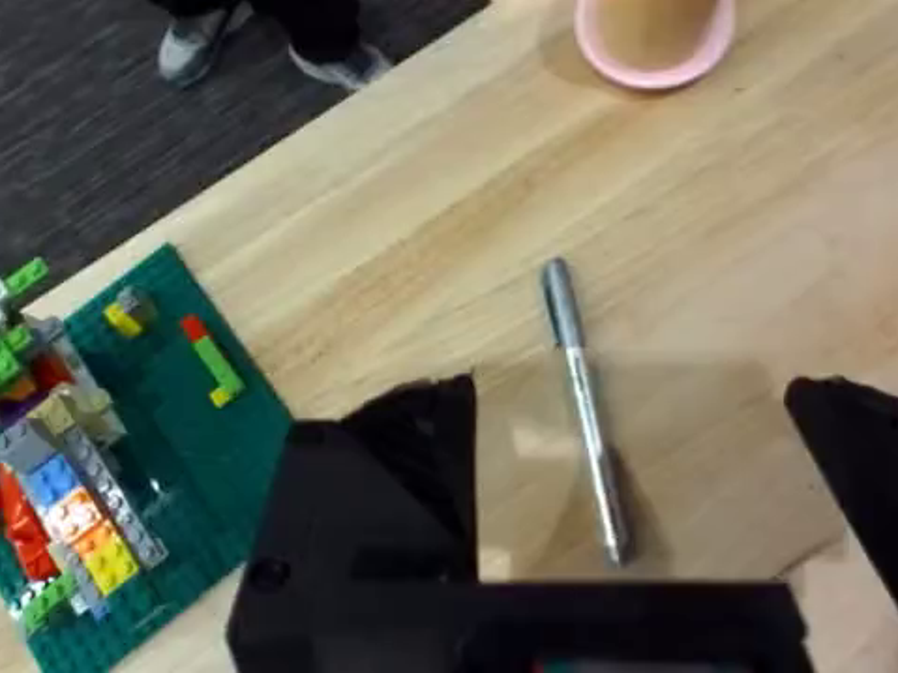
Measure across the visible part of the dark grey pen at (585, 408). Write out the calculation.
Real size ≈ 14.1 cm
Endpoints: (551, 262), (622, 563)
Size in pixels = sqrt((622 - 551)^2 + (563 - 262)^2) = 309 px
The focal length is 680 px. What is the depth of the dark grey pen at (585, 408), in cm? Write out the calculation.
Depth = focal length * real size / size in pixels = 680 * 14.1 / 309 = 31.0 cm
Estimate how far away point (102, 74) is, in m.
1.46
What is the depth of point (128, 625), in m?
0.32
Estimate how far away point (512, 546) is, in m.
0.31
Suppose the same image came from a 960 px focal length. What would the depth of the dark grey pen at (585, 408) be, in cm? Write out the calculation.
Depth = focal length * real size / size in pixels = 960 * 14.1 / 309 = 43.8 cm
